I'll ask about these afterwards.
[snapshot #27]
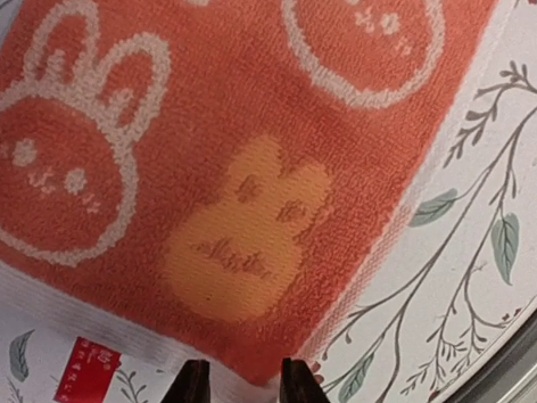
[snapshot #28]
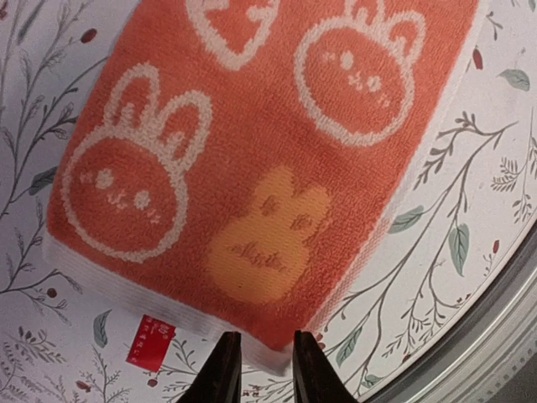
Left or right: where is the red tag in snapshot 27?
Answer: left
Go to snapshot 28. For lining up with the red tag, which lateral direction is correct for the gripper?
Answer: left
